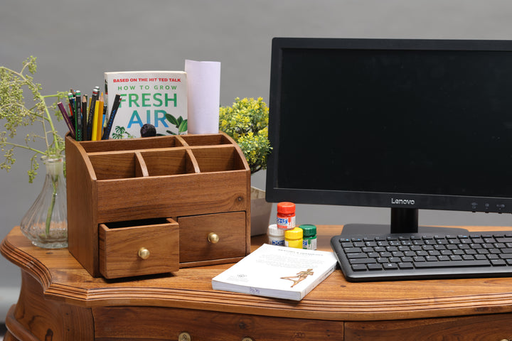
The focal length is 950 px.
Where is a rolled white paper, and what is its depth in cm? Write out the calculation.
Position in the image: (203, 96)
Edge pixels: (203, 62), (203, 133)
Size in pixels = 133 - 62 = 71 px
True size ≈ 12.0 cm
Depth = focal length * true size / size in pixels = 950 * 12.0 / 71 = 160.6 cm
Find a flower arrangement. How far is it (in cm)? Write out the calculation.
Position in the image: (248, 129)
Edge pixels: (237, 97), (262, 168)
Size in pixels = sqrt((262 - 237)^2 + (168 - 97)^2) = 75 px
True size ≈ 13.1 cm
Depth = focal length * true size / size in pixels = 950 * 13.1 / 75 = 165.9 cm
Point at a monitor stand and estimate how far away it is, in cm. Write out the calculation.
Position in the image: (401, 226)
Edge pixels: (344, 226), (465, 229)
Size in pixels = sqrt((465 - 344)^2 + (229 - 226)^2) = 121 px
True size ≈ 20.3 cm
Depth = focal length * true size / size in pixels = 950 * 20.3 / 121 = 159.4 cm
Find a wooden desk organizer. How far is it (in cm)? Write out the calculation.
Position in the image: (156, 203)
Edge pixels: (68, 209), (249, 197)
Size in pixels = sqrt((249 - 68)^2 + (209 - 197)^2) = 181 px
True size ≈ 28.1 cm
Depth = focal length * true size / size in pixels = 950 * 28.1 / 181 = 147.5 cm
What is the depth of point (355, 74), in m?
1.547
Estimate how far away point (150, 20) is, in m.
2.150
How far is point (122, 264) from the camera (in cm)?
140.6
